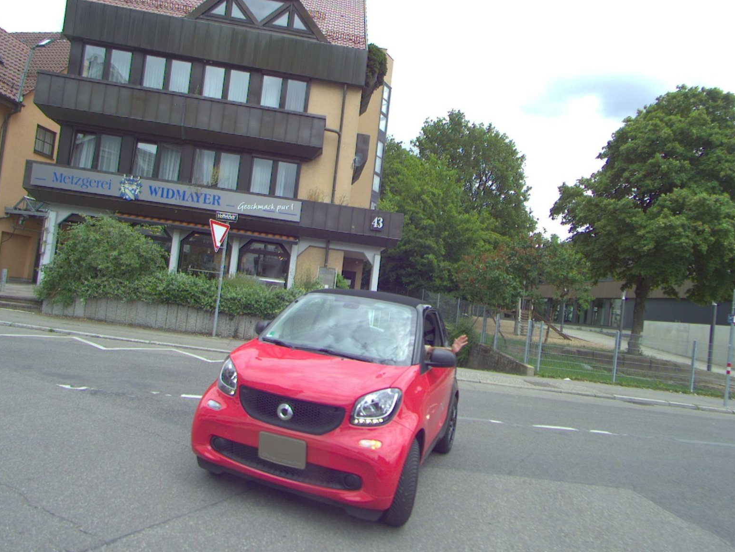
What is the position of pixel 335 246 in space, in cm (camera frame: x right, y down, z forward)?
(-113, -99, 1666)

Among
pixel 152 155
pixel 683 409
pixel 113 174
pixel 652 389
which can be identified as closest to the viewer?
pixel 683 409

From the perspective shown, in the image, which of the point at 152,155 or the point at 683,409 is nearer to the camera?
the point at 683,409

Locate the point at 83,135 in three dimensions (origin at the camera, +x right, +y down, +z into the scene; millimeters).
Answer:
(-9784, -4667, 16097)

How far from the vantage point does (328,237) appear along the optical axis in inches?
640

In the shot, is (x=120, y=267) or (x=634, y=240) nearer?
(x=120, y=267)

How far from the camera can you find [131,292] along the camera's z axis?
468 inches

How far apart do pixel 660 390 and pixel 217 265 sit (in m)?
20.1

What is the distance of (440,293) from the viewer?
24328 mm

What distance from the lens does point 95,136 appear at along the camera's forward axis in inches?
634

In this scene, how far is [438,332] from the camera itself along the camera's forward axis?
4.86 m

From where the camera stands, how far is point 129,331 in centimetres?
1118

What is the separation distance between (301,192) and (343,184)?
5.03ft

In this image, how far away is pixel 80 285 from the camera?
11.7 meters

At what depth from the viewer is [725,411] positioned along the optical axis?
39.2 feet

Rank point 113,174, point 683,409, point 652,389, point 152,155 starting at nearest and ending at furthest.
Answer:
point 683,409, point 652,389, point 113,174, point 152,155

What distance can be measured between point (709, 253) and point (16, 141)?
2841cm

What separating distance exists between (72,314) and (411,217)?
19.8 m

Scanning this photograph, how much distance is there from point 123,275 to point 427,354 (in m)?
11.0

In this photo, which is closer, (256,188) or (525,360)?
(525,360)

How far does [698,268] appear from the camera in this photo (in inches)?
771

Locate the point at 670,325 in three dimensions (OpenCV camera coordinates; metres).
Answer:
(19.75, 3.14, 31.36)

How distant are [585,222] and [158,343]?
57.7ft
